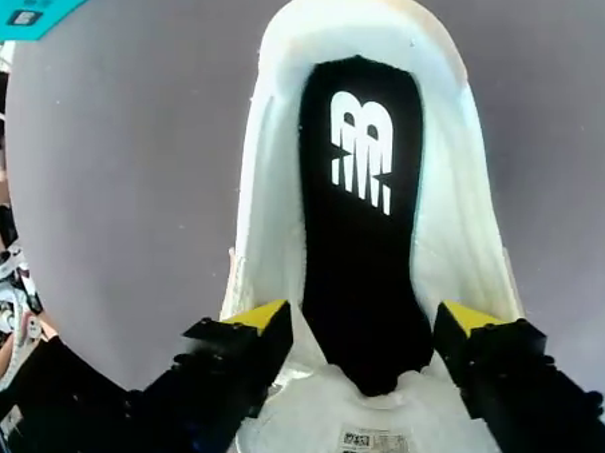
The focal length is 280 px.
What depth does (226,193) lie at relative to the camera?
0.20m

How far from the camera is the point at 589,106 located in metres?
0.11

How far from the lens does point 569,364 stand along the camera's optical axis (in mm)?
181

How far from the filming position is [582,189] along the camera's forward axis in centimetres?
12.8

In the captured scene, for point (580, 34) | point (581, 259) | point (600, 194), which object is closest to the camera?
point (580, 34)

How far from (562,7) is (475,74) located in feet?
0.35

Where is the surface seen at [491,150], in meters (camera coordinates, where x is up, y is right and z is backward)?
(0.047, 0.116, -0.142)

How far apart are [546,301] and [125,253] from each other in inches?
15.85

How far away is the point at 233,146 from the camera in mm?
184

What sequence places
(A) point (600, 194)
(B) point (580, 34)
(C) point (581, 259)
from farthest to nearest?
1. (C) point (581, 259)
2. (A) point (600, 194)
3. (B) point (580, 34)

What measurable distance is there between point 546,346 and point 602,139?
204 millimetres

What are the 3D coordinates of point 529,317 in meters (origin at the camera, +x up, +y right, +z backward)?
(-0.085, 0.185, -0.173)

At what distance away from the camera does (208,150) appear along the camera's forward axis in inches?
7.48

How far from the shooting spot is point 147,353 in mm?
323

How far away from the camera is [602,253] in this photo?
13.6cm

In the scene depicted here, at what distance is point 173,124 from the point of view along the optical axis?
19.1cm

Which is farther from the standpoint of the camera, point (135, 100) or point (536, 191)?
point (135, 100)

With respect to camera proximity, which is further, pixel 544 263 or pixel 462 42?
pixel 544 263

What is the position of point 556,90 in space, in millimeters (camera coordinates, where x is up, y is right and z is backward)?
(90, 164, -112)

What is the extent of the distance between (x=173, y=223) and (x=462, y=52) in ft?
0.81

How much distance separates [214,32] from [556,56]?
0.24 m

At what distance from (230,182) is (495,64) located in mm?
194

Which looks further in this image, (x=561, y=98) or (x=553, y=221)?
(x=553, y=221)
